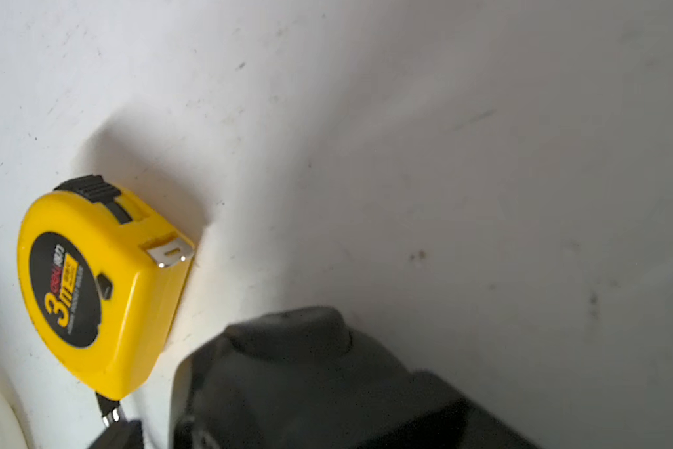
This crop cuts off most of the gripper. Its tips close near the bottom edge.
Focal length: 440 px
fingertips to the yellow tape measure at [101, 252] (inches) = 3
